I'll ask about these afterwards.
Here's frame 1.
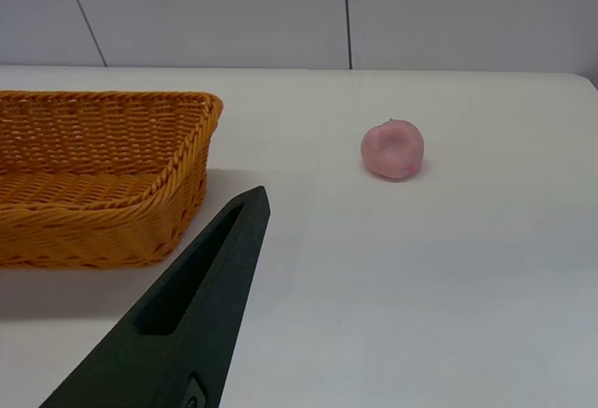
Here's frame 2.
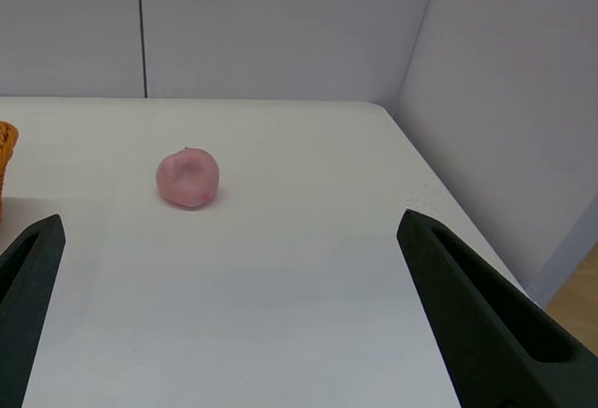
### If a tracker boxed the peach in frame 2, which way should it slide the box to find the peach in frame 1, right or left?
Right.

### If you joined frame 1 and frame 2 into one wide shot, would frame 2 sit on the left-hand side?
No.

